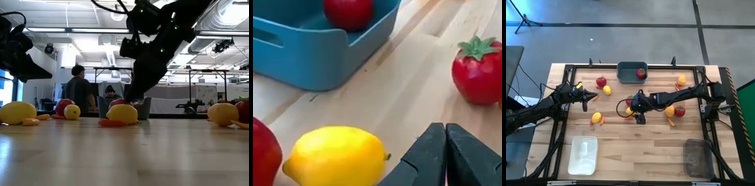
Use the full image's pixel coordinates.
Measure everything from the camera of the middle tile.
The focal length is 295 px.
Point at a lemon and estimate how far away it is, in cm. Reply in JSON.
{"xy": [336, 159], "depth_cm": 19.4}
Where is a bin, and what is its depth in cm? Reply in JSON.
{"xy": [301, 17], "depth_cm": 40.5}
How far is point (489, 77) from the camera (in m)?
0.284
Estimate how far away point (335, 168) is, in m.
0.193
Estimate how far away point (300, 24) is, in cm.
40.3
